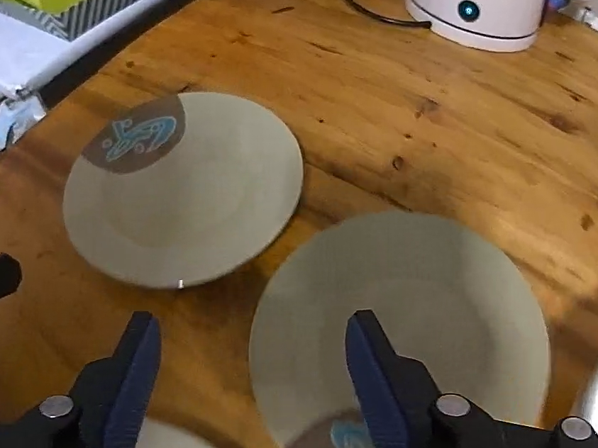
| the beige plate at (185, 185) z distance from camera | 27.3 centimetres |
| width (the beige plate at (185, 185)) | 15.1 centimetres |
